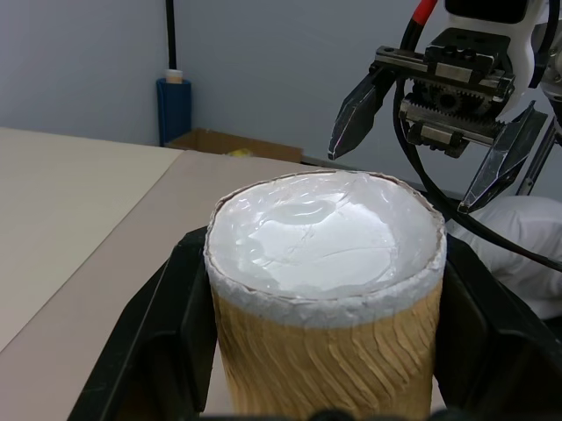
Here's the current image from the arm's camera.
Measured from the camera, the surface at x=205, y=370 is 7.0 cm away.
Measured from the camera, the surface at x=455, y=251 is 7.4 cm away.
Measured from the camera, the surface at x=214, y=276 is 6.7 cm away.
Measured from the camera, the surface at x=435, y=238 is 7.0 cm away.
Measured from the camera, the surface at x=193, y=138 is 130.0 cm away.
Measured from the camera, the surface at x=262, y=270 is 6.8 cm away.
